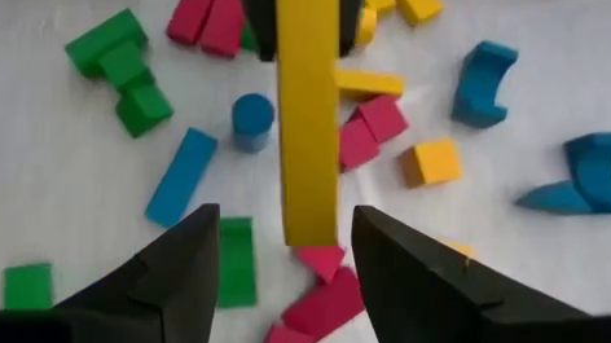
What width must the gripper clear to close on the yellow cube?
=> 4.3cm
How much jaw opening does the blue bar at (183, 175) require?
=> 2.5cm
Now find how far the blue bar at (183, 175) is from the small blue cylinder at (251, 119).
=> 7.5cm
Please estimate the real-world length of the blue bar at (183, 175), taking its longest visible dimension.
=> 7.6cm
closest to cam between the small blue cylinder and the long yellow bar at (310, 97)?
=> The long yellow bar
